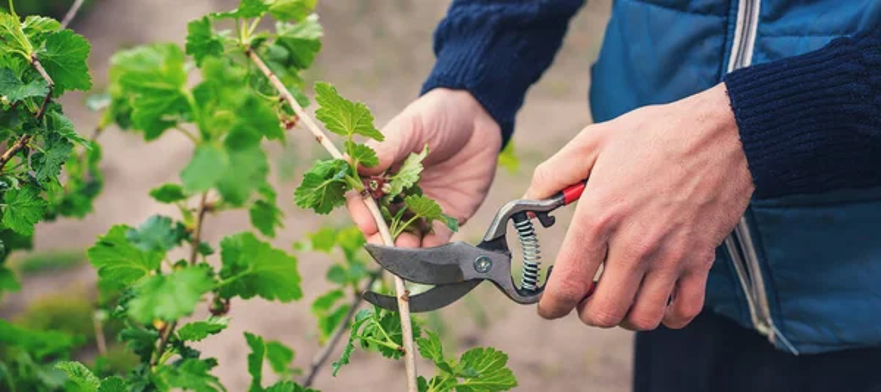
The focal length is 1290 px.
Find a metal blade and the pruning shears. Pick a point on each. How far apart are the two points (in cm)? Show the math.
Metal blade: at (425, 297), depth ≈ 65.4 cm
Pruning shears: at (476, 259), depth ≈ 65.3 cm
Offset across the image ≈ 3.2 cm
Depth offset = 65.4 − 65.3 = 0.1 cm
Total distance = √(offset across the image² + depth offset²) = √(3.2² + 0.1²) = 3.2 cm
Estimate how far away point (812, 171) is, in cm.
61.1
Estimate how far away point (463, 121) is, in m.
0.73
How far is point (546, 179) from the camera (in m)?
0.63
